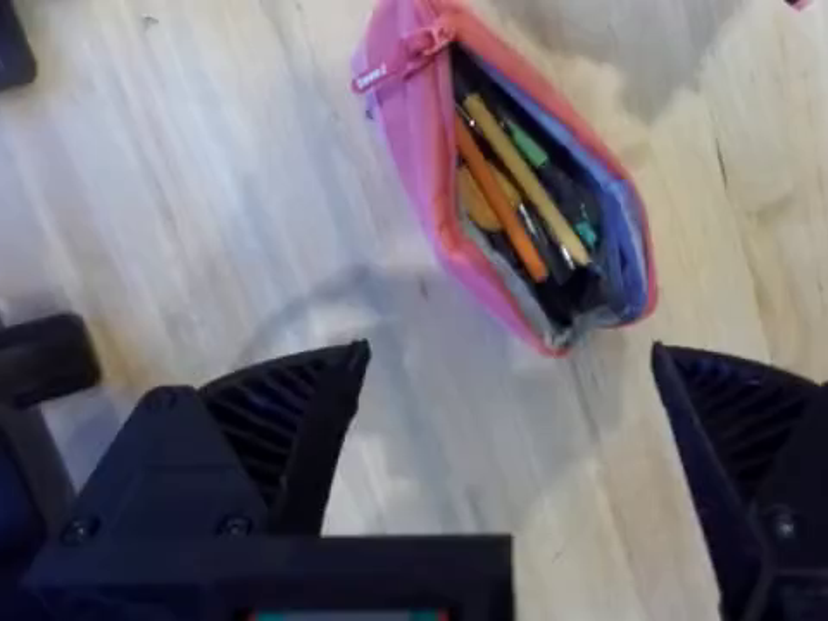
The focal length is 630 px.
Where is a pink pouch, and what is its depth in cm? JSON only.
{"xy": [402, 59], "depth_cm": 30.2}
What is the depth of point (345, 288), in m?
0.392
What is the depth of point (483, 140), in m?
0.353
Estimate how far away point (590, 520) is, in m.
0.432
